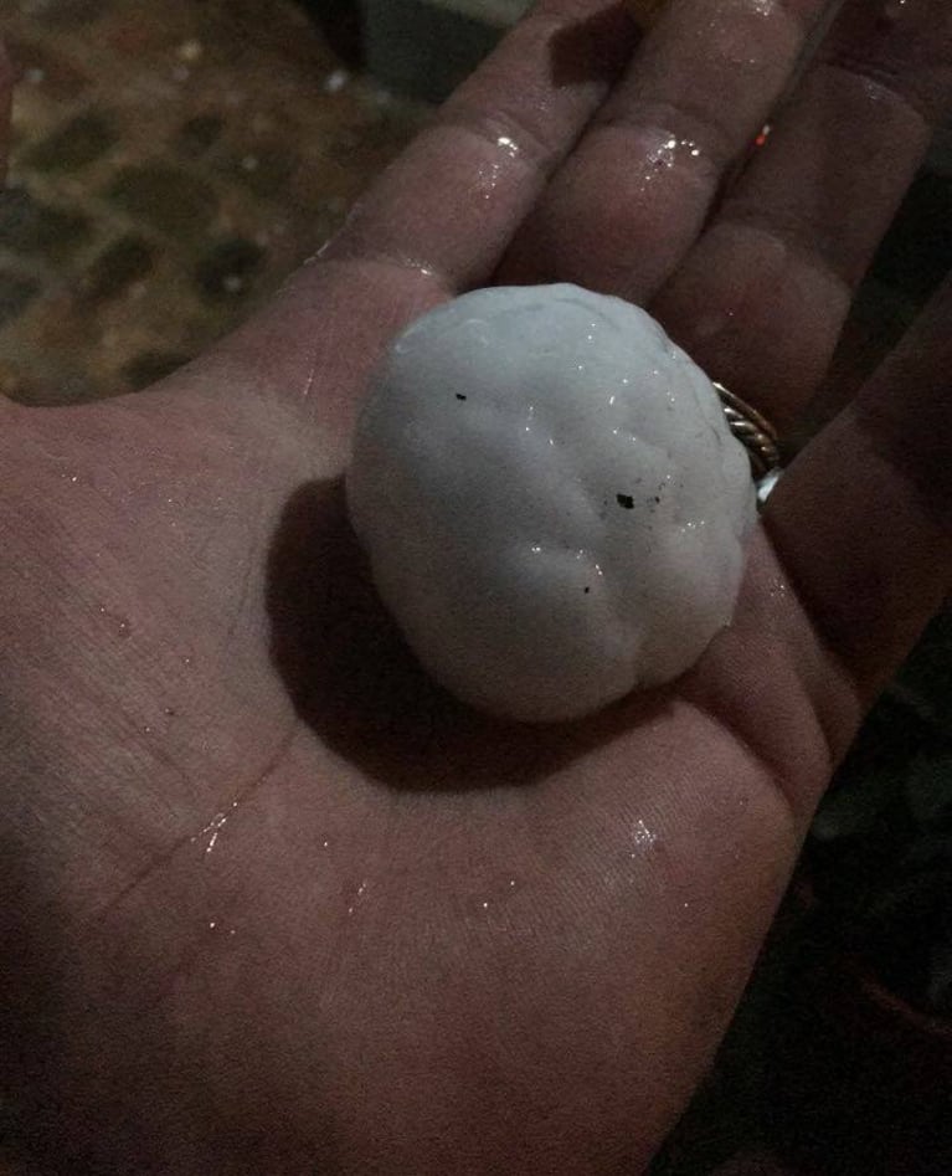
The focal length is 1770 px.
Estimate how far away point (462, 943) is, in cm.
18.1
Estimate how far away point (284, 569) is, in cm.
19.9
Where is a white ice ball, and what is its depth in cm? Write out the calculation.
Position in the image: (547, 501)
Opposite edges: (477, 292), (615, 698)
Size in the image = √((615 - 477)² + (698 - 292)²) = 429 px
Real size ≈ 4.5 cm
Distance = focal length × real size / size in the image = 1770 × 4.5 / 429 = 18.6 cm
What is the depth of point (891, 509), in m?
0.204
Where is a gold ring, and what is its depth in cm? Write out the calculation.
Position in the image: (751, 431)
Opposite edges: (715, 380), (775, 468)
Size in the image = √((775 - 715)² + (468 - 380)²) = 107 px
Real size ≈ 1.4 cm
Distance = focal length × real size / size in the image = 1770 × 1.4 / 107 = 23.2 cm
